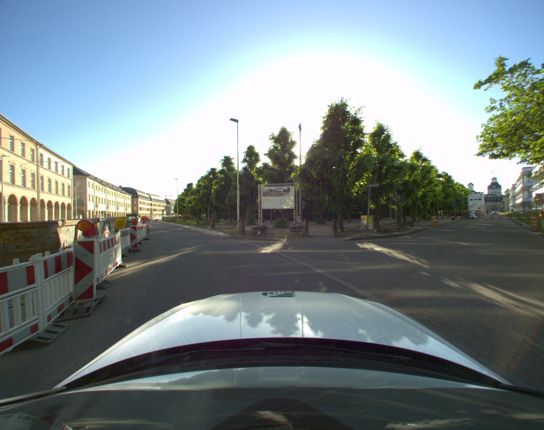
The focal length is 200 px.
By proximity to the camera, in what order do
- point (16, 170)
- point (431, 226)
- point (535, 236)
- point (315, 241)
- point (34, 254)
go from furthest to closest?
1. point (16, 170)
2. point (431, 226)
3. point (535, 236)
4. point (315, 241)
5. point (34, 254)

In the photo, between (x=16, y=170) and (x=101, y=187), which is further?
(x=101, y=187)

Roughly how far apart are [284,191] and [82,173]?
70.9 meters

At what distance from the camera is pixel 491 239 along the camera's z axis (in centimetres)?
1065

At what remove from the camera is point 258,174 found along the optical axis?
2047 centimetres

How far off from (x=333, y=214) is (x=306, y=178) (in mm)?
27159

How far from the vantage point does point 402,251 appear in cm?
782

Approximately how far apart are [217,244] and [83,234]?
5477 mm

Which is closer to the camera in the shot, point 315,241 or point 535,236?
point 315,241

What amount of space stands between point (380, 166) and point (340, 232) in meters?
8.30

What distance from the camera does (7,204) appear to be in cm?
2552

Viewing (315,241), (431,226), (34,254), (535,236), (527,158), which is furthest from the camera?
(431,226)

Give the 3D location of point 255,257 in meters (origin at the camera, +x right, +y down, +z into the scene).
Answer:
(-0.75, 1.61, 7.58)

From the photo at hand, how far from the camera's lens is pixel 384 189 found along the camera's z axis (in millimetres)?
18066

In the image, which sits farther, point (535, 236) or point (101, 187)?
point (101, 187)

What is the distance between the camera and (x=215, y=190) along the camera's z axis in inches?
1181

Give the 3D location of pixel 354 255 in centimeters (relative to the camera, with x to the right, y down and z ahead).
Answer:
(282, 147, 726)

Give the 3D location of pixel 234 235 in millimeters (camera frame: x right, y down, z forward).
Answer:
(-2806, 1455, 13981)

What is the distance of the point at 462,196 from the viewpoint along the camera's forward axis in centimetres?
5555

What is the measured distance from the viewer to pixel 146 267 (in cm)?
629

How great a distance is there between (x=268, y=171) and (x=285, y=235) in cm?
750

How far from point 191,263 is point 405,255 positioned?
23.9ft

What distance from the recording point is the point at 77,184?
56611mm
